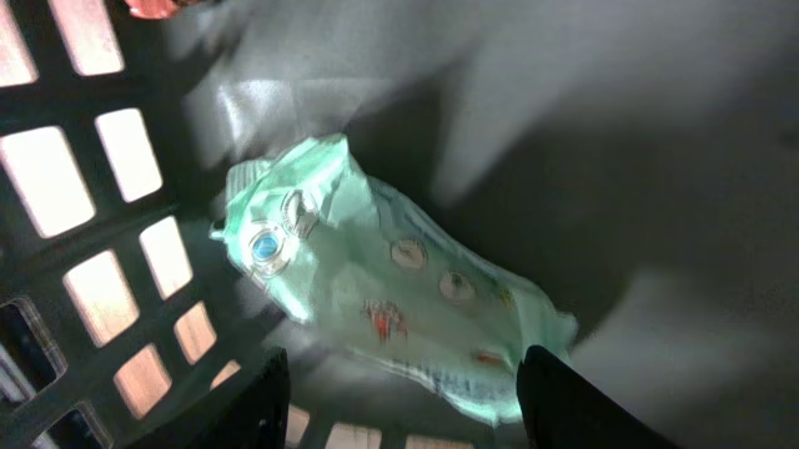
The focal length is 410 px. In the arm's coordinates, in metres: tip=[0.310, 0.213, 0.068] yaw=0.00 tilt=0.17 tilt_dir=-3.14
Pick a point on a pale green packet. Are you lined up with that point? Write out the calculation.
Pale green packet: at (351, 257)
Going straight down, the gripper lands at: (403, 346)
Gap right in the picture ≈ -0.016 m
Gap up in the picture ≈ 0.017 m
Picture right, in the arm's axes = (cos(yaw), sin(yaw)) = (cos(0.00), sin(0.00)) = (1.000, 0.000)
Picture up, in the arm's axes = (-sin(yaw), cos(yaw)) = (0.000, 1.000)
Move = gap right * picture right + gap up * picture up = -0.016 * (1.000, 0.000) + 0.017 * (0.000, 1.000) = (-0.016, 0.017) m
New position = tip + move = (0.310, 0.213) + (-0.016, 0.017) = (0.294, 0.230) m
Distance to move = sqrt((-0.016)^2 + 0.017^2) = 0.023 m
Lined up (within 0.02 m)? 0.023 >= 0.02, so no
